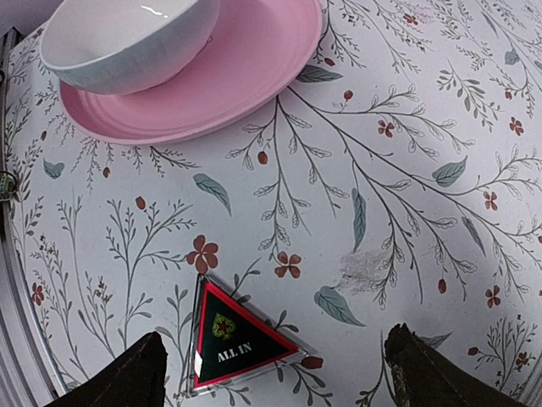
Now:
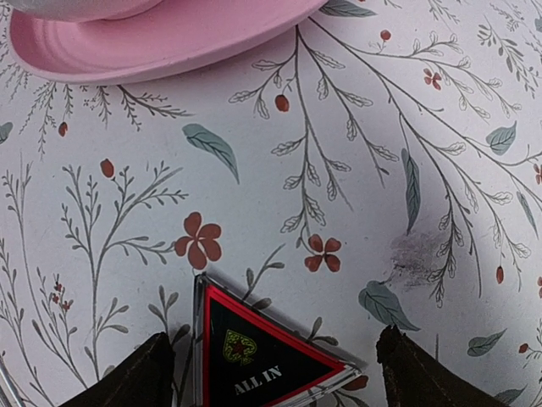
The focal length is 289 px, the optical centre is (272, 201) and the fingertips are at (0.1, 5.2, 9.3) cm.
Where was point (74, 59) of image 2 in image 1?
[115, 121]
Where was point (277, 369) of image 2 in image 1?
[248, 345]
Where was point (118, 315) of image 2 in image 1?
[144, 304]
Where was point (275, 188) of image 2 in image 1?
[255, 219]
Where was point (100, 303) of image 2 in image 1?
[132, 297]
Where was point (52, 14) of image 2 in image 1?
[97, 91]
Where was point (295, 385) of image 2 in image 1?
[261, 358]
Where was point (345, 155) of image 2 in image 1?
[306, 195]
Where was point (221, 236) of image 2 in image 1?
[218, 251]
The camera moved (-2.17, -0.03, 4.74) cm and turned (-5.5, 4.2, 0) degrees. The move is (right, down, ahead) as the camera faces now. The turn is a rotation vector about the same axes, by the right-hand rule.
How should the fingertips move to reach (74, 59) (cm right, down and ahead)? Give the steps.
Match in image 1: (115, 121)
Lens distortion: too large to triangulate
Depth ≈ 10.7 cm
Right of the camera ≈ -9.7 cm
Down from the camera ≈ -7.0 cm
Offset = (right, down, depth) − fingertips = (-9.7, -7.0, 10.7) − (0.1, 5.2, 9.3) = (-9.8, -12.2, 1.4) cm
Between the fingers? no
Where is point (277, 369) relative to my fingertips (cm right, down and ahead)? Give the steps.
Match in image 1: (248, 345)
Lens distortion: significant, but it mostly cancels in the depth
Corrected for the turn = (248, 345) rotated by (5.5, -4.2, 0) degrees = (228, 313)
Shift in y = 313 − 369 = -56 px
Pixels from centre = 313 − 201 = 112 px
Depth = (focal length × move down − pixels from centre × move ahead) / shift = (289 × (-0.03) − 112 × 4.74) / (-56) = (-8.67 − 530.88) / (-56) = -539.55 / (-56) = 9.6 cm
Right of the camera ≈ 0.2 cm
Down from the camera ≈ 6.3 cm
Offset = (right, down, depth) − fingertips = (0.2, 6.3, 9.6) − (0.1, 5.2, 9.3) = (0.1, 1.1, 0.3) cm
Between the fingers? maybe
